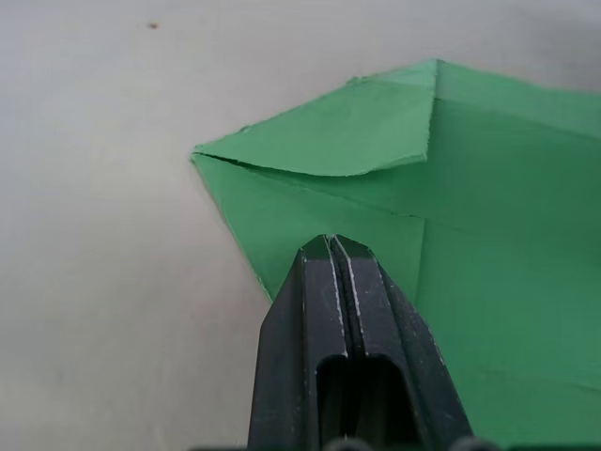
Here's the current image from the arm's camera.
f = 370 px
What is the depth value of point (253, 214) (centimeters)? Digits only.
11.0

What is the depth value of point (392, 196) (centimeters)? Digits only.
11.5

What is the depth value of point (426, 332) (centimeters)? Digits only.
6.3

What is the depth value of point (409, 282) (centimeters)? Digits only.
10.0

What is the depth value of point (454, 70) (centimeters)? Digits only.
16.8

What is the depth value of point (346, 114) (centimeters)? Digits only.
13.8

